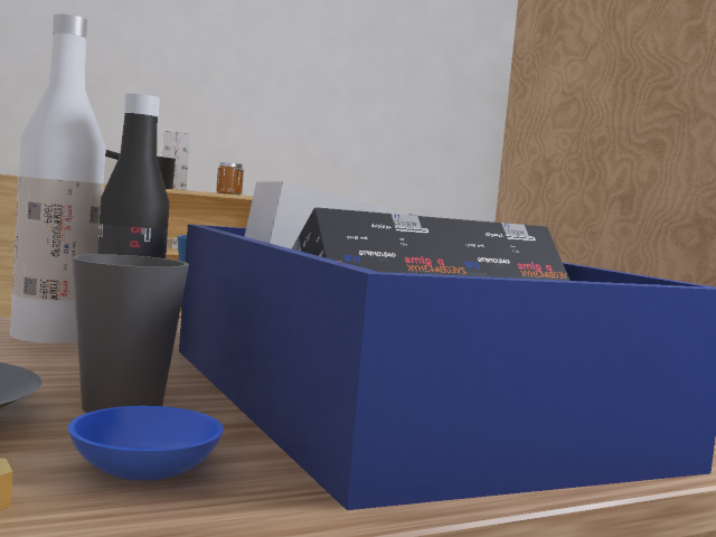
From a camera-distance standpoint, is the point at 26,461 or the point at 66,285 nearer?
the point at 26,461

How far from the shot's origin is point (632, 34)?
928 mm

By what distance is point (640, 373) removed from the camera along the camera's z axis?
47.0 cm

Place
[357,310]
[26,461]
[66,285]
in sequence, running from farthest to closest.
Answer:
[66,285] → [26,461] → [357,310]

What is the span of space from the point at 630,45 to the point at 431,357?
2.211 ft

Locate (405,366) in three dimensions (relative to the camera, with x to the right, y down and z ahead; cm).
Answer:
(2.4, 5.0, 39.9)

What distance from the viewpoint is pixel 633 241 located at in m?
0.915

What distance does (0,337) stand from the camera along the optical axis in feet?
2.387

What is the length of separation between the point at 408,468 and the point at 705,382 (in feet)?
0.704

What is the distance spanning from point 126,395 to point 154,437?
0.067 metres

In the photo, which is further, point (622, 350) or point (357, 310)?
point (622, 350)

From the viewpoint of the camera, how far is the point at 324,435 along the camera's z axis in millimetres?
422

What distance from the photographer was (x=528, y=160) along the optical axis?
1.080 meters

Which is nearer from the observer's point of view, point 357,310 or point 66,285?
point 357,310

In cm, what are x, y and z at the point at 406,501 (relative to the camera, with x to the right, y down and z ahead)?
(2.5, 12.2, 40.8)

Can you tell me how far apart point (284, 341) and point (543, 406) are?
0.159 m

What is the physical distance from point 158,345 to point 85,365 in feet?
0.159

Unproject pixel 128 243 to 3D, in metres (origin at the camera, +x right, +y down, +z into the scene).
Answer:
(-0.200, -0.022, 0.681)

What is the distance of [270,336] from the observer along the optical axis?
1.665 ft

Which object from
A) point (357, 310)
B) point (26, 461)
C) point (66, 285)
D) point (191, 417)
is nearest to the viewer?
point (357, 310)

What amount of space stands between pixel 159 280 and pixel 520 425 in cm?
24.2

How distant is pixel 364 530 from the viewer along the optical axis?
0.371 meters

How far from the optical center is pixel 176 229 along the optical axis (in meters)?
2.617
